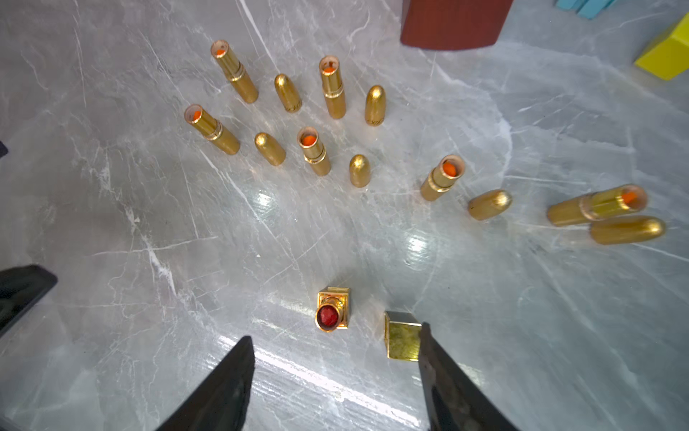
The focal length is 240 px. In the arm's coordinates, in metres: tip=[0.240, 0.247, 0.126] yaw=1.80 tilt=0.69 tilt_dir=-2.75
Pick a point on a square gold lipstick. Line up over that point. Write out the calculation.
Square gold lipstick: at (333, 313)
Going straight down, the gripper lands at: (356, 304)
Offset right in the picture ≈ -0.013 m
Offset up in the picture ≈ 0.002 m
Picture right, in the arm's axes = (cos(yaw), sin(yaw)) = (cos(1.80), sin(1.80)) = (-0.227, 0.974)
Picture up, in the arm's axes = (-sin(yaw), cos(yaw)) = (-0.974, -0.227)
Move = offset right · picture right + offset up · picture up = -0.013 · (-0.227, 0.974) + 0.002 · (-0.974, -0.227) = (0.001, -0.013) m
Target = tip + move = (0.240, 0.247) + (0.001, -0.013) = (0.241, 0.234) m
Distance to move = √(0.001² + (-0.013)²) = 0.013 m
Lined up to begin with (within 0.02 m)? 0.013 < 0.02, so yes
